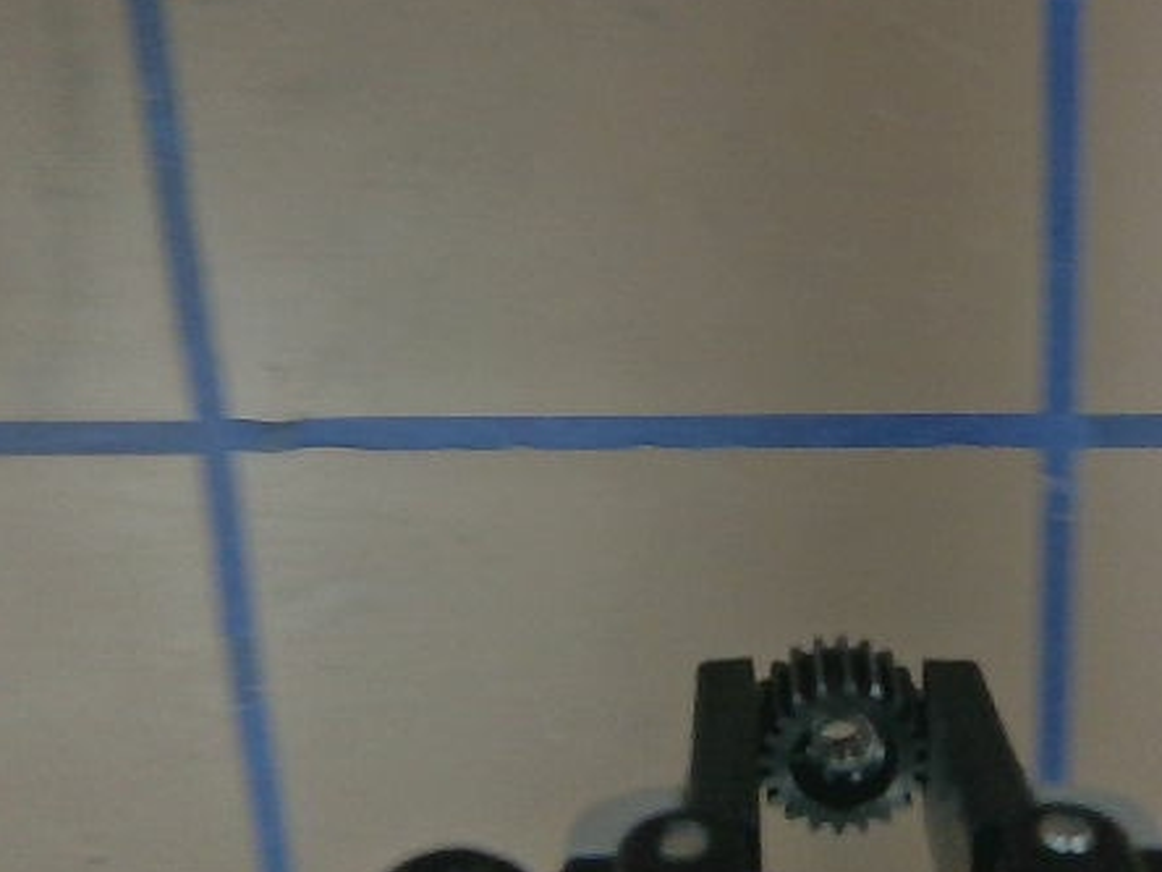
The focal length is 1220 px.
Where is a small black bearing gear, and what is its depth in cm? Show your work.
Pixel: (844, 716)
Opposite edges: (844, 640), (844, 828)
Size in the image = 828 - 640 = 188 px
Actual size ≈ 2.3 cm
Distance from the camera = focal length × actual size / size in the image = 1220 × 2.3 / 188 = 14.9 cm
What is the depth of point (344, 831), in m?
0.374
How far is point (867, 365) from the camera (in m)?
0.337
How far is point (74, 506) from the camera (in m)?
0.352
